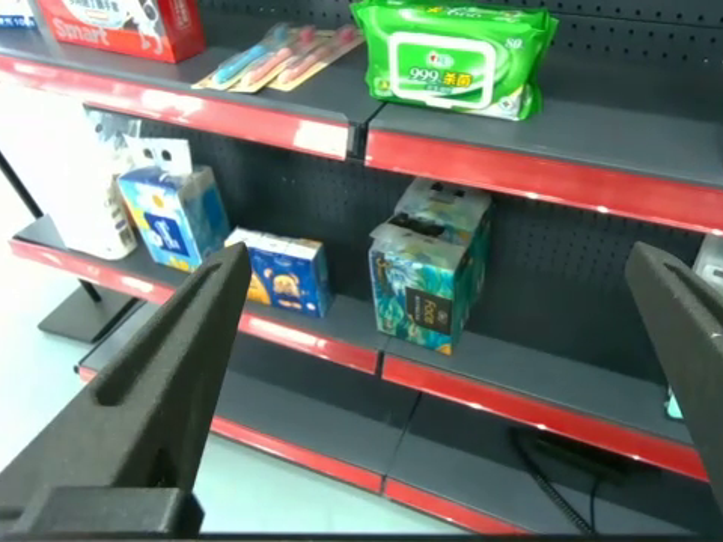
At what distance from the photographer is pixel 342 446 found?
3.367 ft

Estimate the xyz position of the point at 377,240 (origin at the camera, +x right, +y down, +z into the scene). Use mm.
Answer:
(24, -43, 698)

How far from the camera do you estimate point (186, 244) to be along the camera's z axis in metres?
0.878

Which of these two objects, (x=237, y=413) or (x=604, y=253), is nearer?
(x=604, y=253)

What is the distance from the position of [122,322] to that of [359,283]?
78.0cm

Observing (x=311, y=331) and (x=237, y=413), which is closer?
(x=311, y=331)

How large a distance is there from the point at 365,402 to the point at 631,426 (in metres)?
0.577

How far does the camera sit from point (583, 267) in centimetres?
82.4

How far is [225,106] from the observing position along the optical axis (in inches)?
23.31

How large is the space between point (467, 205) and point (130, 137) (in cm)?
55.3

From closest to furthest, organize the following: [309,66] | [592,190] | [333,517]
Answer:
[592,190] → [309,66] → [333,517]

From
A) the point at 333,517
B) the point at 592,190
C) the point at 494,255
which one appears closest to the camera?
the point at 592,190

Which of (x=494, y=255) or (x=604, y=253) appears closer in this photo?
(x=604, y=253)

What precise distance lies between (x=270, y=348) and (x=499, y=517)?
2.119 ft

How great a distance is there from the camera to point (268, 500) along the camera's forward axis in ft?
3.405

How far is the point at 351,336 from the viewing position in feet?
2.675

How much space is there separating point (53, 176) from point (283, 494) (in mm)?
741

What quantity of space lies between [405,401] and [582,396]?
0.465 meters

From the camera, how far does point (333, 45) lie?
69.3 centimetres

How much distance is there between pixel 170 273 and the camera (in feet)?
3.053

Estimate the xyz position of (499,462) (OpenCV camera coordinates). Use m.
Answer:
(0.285, 0.397, 0.992)

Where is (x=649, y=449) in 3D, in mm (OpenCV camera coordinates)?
(411, 254, 664)

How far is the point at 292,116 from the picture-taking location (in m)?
0.563
